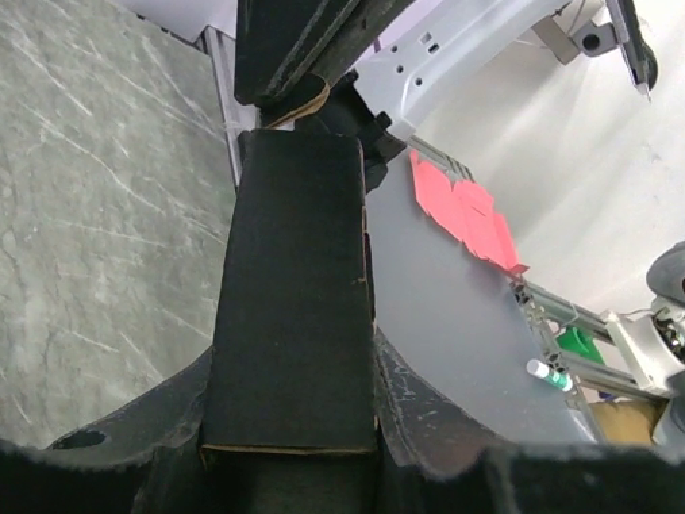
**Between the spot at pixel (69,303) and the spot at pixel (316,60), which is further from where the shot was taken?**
The spot at pixel (69,303) lies farther out.

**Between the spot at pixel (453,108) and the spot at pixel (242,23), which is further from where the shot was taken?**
The spot at pixel (453,108) lies farther out.

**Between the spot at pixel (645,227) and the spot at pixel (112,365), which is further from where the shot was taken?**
The spot at pixel (645,227) lies farther out.

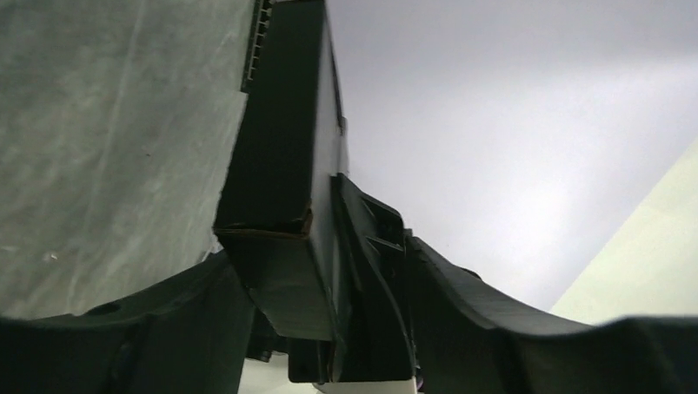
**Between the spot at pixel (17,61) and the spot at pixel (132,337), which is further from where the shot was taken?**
The spot at pixel (17,61) lies farther out.

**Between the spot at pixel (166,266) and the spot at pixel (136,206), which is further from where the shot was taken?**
The spot at pixel (166,266) lies farther out.

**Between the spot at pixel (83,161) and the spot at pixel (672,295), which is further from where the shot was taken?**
The spot at pixel (672,295) lies farther out.

